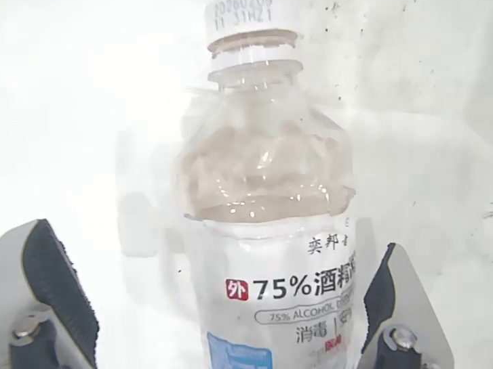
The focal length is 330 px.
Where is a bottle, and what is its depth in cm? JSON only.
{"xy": [266, 182], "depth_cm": 9.5}
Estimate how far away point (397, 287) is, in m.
0.105
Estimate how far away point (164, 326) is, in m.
0.180
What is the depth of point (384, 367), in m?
0.080
